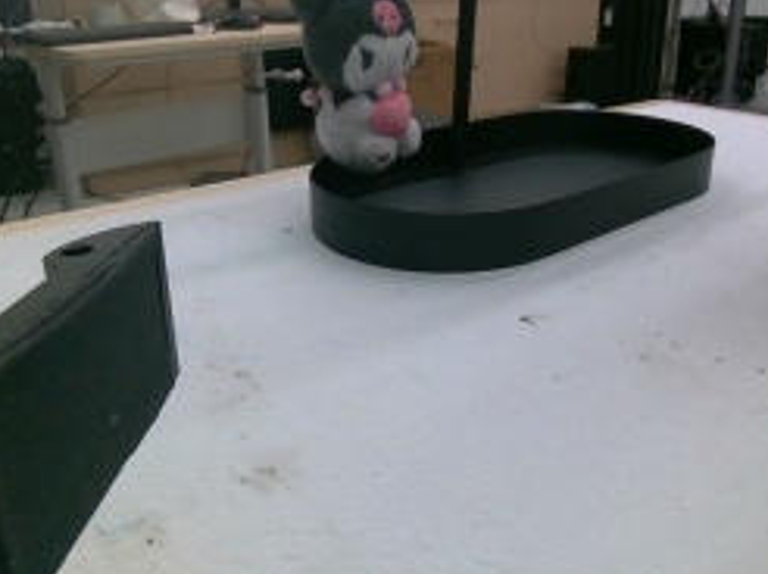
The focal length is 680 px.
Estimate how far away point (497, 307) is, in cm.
29.4
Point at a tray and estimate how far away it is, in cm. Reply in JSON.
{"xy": [516, 185], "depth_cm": 45.9}
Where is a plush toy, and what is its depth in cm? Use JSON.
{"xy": [357, 17], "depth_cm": 35.3}
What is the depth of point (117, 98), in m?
1.88
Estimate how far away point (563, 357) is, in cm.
25.6
